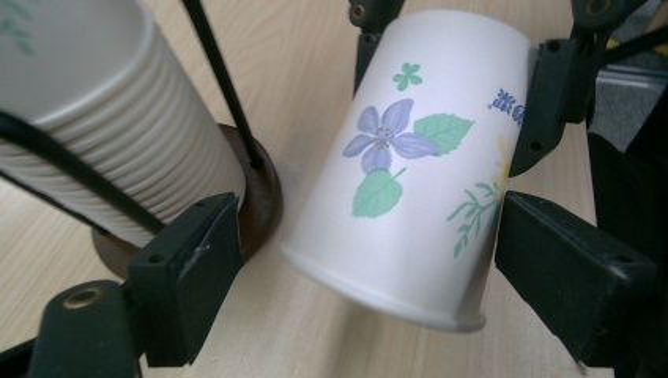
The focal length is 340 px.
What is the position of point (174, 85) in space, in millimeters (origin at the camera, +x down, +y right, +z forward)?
(-38, -58, 124)

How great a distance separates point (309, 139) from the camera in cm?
22.9

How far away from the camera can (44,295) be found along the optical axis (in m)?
0.182

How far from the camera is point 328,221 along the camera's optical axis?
0.093 m

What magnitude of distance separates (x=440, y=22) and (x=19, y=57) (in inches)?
4.25

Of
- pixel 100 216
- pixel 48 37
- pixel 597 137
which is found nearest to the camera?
pixel 48 37

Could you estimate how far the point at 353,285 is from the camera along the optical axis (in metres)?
0.084

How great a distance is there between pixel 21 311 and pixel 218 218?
0.570ft

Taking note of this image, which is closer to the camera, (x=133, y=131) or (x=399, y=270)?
(x=399, y=270)

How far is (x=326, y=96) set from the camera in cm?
24.9

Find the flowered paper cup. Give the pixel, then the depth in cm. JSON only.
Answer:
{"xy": [418, 172], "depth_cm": 8.7}

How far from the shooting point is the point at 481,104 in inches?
3.54

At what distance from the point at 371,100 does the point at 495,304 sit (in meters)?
0.130

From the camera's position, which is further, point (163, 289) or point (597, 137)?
point (597, 137)

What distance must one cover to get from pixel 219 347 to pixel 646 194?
0.994 feet

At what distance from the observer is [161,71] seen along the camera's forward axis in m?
0.116

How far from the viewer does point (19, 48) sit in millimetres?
82

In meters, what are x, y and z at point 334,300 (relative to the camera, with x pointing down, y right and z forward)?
(0.057, 0.000, 0.176)
